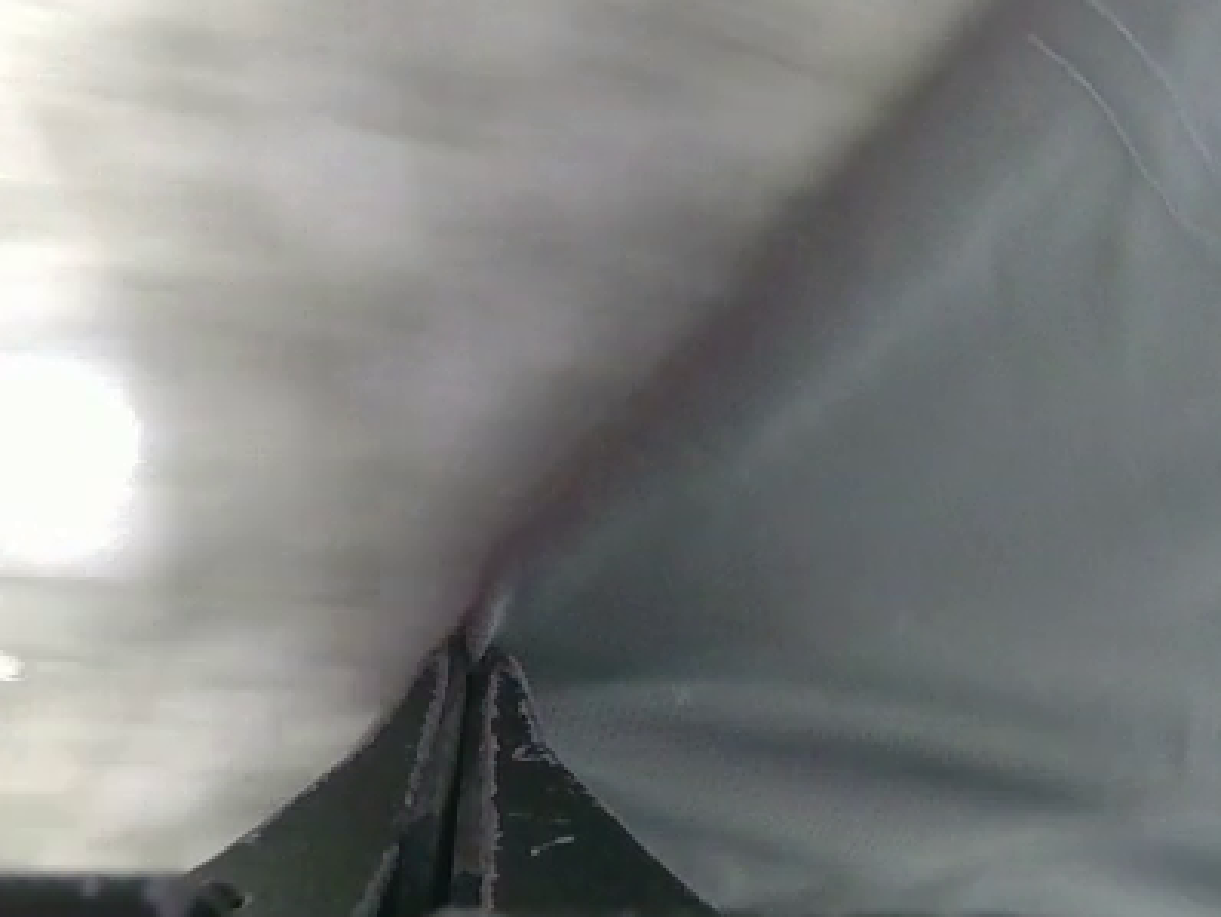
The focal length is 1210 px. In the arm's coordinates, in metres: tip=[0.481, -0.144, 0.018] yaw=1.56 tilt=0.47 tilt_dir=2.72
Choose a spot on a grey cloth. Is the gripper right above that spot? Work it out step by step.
Grey cloth: at (1050, 565)
Spot straight below the gripper: (472, 668)
Offset right in the image: about 0.078 m
Offset up in the image: about 0.008 m
Image right, in the arm's axes = (cos(yaw), sin(yaw)) = (cos(1.56), sin(1.56)) = (0.011, 1.000)
Image up, in the arm's axes = (-sin(yaw), cos(yaw)) = (-1.000, 0.011)
Move = offset right * image right + offset up * image up = 0.078 * (0.011, 1.000) + 0.008 * (-1.000, 0.011) = (-0.007, 0.078) m
Target = tip + move = (0.481, -0.144) + (-0.007, 0.078) = (0.474, -0.066) m
Distance to move = sqrt((-0.007)^2 + 0.078^2) = 0.078 m
Lined up (within 0.02 m)? 0.078 >= 0.02, so no
